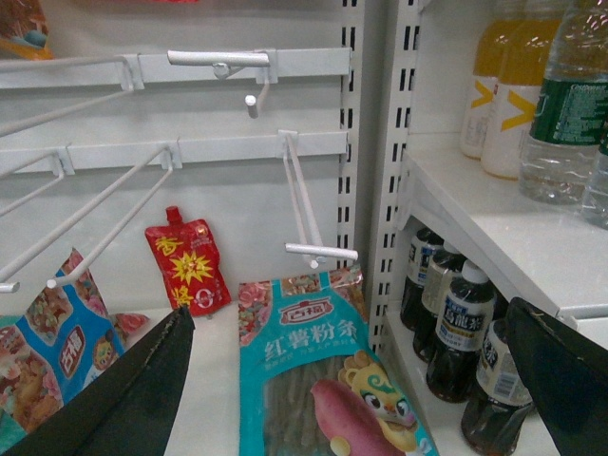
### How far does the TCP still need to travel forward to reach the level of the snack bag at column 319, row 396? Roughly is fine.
0.20 meters

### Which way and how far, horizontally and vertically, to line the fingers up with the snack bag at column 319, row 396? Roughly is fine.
left 0.00 meters, down 0.29 meters

